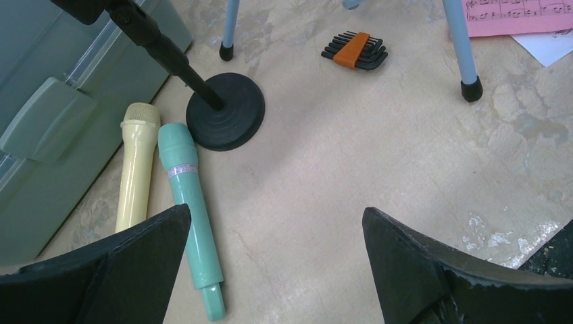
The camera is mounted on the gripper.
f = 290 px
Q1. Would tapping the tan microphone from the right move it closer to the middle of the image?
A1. no

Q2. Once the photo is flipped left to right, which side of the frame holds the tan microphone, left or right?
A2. right

